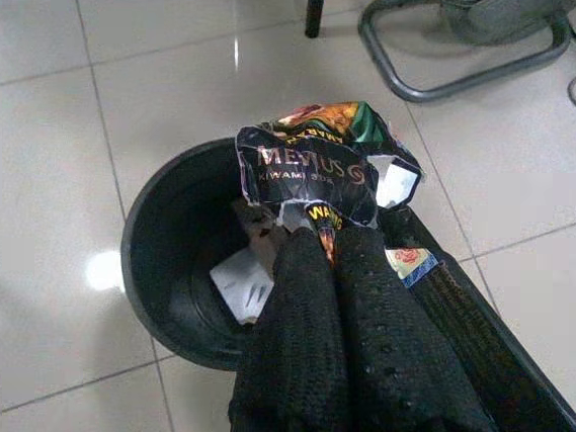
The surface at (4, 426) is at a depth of 60.6 centimeters.
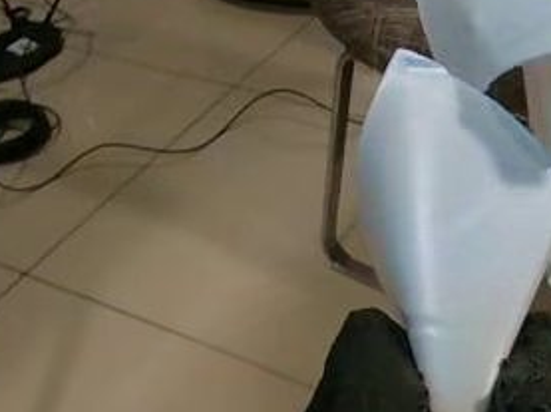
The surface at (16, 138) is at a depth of 148.2 centimeters.
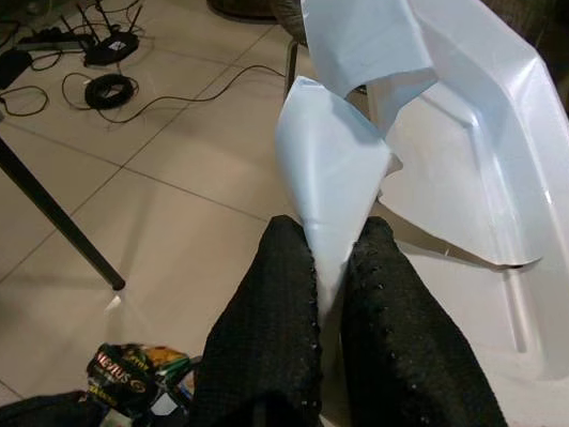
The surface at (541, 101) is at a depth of 20.3 centimeters.
